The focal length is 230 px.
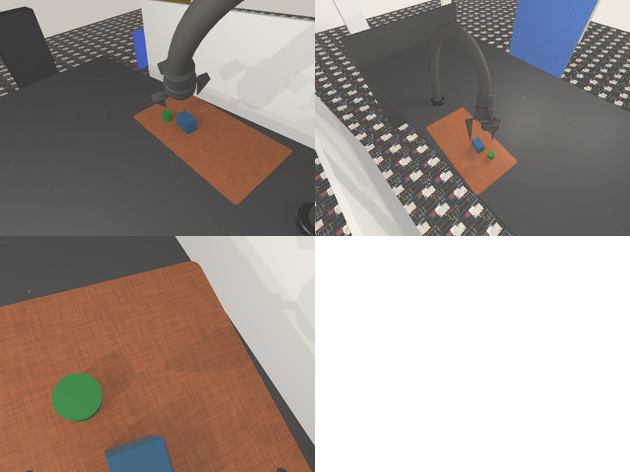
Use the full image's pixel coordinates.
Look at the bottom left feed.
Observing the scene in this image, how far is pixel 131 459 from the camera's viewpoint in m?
0.146

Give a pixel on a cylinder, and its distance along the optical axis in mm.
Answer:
[77,397], 165 mm

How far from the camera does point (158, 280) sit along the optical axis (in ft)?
0.814

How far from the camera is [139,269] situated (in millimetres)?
246

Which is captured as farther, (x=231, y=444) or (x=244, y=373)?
(x=244, y=373)

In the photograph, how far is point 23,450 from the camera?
0.173 metres

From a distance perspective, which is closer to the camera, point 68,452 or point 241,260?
point 68,452

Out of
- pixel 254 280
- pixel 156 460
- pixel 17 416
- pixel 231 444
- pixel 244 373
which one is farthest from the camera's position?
pixel 254 280

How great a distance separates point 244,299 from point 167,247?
47.7cm

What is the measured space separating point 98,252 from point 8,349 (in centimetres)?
13.0

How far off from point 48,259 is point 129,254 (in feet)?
0.266

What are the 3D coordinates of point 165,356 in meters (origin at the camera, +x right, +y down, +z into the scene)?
(0.008, 0.003, 0.223)

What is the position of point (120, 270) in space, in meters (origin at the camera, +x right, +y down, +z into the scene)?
(-0.038, -0.087, 0.241)

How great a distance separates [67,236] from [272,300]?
53.1 cm

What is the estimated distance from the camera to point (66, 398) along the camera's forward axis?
163mm

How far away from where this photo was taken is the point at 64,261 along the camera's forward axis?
228mm

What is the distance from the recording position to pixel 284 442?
22.5 centimetres

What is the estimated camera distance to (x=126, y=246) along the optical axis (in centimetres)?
25.2
